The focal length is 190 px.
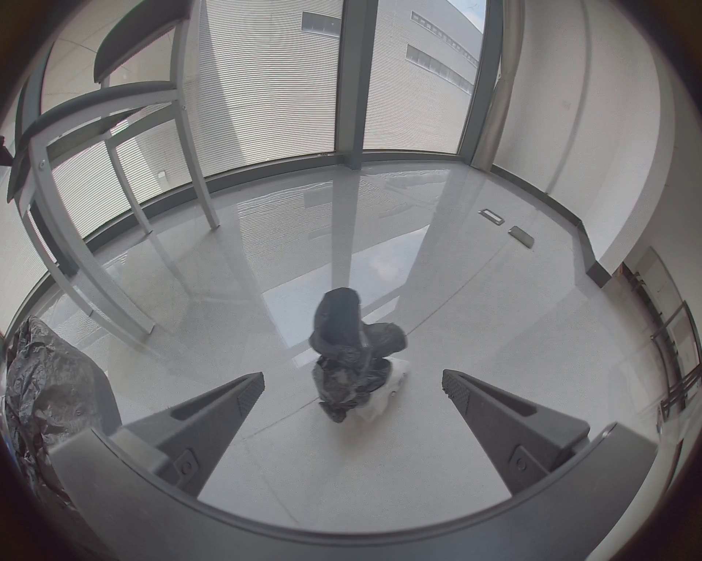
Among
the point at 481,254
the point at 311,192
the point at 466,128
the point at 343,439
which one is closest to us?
the point at 343,439

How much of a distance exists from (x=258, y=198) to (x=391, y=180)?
0.624 meters

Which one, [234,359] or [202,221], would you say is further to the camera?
[202,221]

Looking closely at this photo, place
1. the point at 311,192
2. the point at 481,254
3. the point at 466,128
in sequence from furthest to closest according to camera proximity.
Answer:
the point at 466,128
the point at 311,192
the point at 481,254

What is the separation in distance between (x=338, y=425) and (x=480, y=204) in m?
1.079

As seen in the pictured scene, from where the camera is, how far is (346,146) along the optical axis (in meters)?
0.874

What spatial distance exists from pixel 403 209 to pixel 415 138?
40.87 inches

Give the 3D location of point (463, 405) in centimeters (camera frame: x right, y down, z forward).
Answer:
(5.3, 5.8, 7.0)

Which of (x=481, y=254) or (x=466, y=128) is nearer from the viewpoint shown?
(x=481, y=254)

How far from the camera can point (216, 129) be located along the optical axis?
1.826 ft

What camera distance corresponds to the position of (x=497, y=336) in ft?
1.073

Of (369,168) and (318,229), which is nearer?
(318,229)

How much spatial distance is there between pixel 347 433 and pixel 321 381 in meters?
0.118

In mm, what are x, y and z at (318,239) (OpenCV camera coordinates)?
(-87, -109, 491)

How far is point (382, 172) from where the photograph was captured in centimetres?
93.5

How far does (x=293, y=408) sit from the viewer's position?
233 millimetres

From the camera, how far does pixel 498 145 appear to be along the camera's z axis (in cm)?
129.6

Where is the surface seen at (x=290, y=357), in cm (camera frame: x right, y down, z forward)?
(-9.7, 12.3, 28.4)

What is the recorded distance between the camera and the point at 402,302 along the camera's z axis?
374 millimetres

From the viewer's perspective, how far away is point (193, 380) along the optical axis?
233 mm

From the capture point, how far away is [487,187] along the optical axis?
109.1 cm

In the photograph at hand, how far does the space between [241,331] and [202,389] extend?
12.1 cm

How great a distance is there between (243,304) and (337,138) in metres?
1.002
